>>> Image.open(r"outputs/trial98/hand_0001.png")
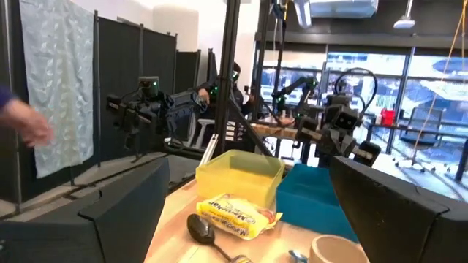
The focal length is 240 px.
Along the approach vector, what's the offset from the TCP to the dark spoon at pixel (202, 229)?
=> 0.228 m
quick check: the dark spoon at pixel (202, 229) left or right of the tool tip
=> Left
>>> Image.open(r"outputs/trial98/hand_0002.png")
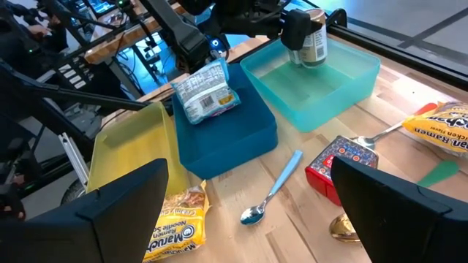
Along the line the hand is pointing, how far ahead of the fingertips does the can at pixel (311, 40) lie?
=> 0.412 m
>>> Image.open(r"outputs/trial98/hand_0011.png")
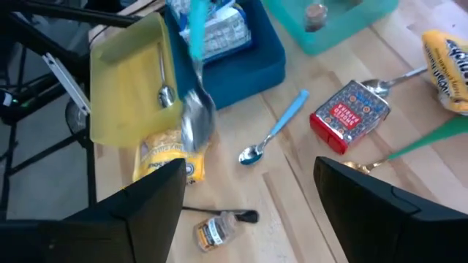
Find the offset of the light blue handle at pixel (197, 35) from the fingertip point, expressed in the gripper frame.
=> 0.041 m left / 0.060 m up / 0.120 m forward
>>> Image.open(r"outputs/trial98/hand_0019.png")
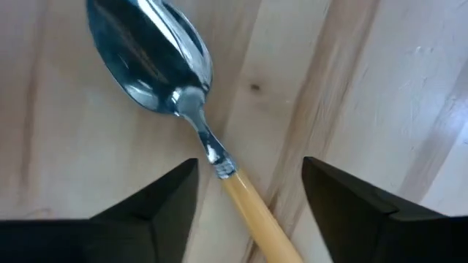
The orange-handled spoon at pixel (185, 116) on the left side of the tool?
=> Yes
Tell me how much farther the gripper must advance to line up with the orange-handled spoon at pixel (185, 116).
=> 0.009 m
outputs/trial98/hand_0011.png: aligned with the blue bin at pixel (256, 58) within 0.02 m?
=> No
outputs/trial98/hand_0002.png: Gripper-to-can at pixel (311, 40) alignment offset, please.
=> 0.146 m right / 0.057 m up
